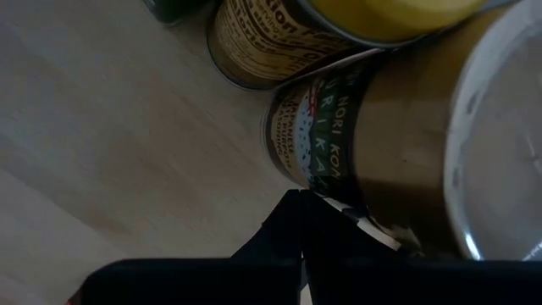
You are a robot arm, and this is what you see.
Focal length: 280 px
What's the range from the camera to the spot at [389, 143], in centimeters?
~6.0 cm.
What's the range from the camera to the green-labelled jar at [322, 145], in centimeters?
~8.6 cm.
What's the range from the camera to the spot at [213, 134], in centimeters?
~14.0 cm.
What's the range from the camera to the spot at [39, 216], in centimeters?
~12.1 cm.
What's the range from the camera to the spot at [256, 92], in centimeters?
~14.2 cm.
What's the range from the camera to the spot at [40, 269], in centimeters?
~24.8 cm.
